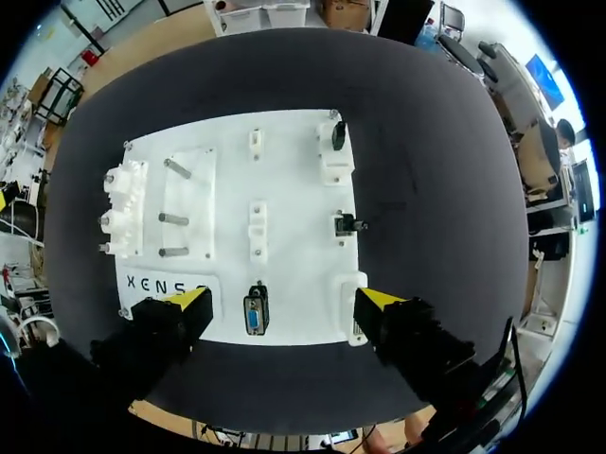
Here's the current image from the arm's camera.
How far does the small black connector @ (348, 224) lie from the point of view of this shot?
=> The depth is 16.3 cm.
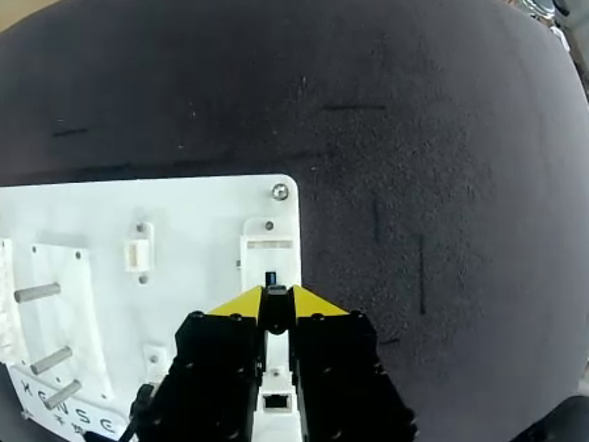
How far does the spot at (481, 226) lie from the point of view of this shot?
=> The depth is 17.7 cm.
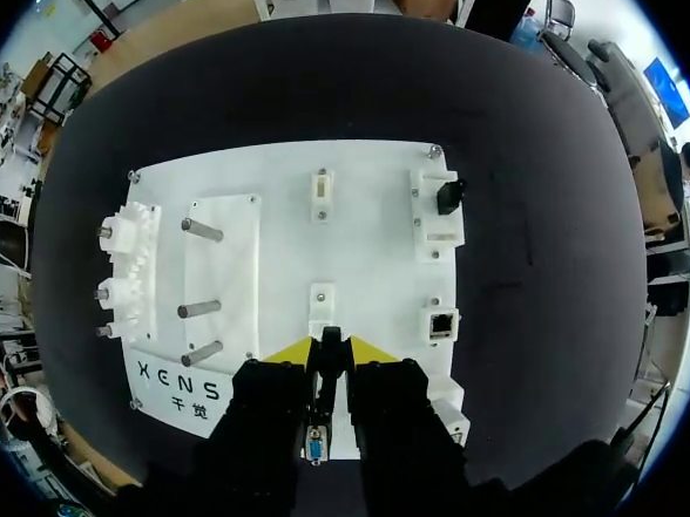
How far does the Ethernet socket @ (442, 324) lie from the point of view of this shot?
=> The depth is 14.7 cm.
